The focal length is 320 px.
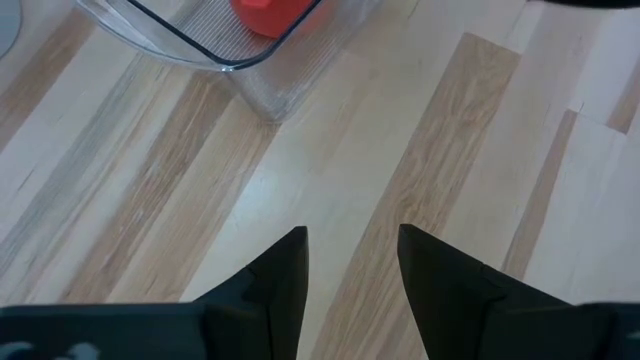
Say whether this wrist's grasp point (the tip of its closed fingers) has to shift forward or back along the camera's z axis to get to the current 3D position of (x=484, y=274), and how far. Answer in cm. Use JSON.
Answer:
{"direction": "back", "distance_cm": 4.0}

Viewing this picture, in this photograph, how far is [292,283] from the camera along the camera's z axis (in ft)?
0.247

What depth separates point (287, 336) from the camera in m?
0.073

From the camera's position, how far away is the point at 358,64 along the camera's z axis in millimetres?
246

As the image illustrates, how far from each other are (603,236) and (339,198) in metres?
0.179

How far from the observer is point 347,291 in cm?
21.4

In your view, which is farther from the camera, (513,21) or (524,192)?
(513,21)

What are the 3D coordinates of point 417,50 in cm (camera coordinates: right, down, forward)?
(7.2, -10.2, 24.7)

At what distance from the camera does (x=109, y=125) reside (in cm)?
24.3

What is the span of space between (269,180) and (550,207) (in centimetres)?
19.5

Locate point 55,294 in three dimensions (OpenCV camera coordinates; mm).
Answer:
(-183, 76, 219)

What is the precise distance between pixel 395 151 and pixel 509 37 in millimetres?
129

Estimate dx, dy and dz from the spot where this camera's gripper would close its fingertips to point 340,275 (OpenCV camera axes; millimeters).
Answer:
(2, 42, 106)

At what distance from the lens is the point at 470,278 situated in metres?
0.068

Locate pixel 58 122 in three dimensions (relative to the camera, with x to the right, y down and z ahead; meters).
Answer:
(-0.202, -0.047, 0.245)

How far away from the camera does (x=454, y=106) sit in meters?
0.237

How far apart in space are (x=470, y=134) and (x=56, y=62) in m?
0.325

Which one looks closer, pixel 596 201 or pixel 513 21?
pixel 596 201

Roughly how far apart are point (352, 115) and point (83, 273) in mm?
219

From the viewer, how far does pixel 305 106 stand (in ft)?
0.790

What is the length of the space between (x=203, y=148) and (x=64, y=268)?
4.95 inches

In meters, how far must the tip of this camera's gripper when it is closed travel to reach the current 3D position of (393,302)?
0.123

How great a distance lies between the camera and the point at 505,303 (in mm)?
57

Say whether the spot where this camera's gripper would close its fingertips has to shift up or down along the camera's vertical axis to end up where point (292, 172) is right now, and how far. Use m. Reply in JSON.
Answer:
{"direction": "up", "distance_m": 0.027}

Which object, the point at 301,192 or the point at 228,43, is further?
the point at 228,43
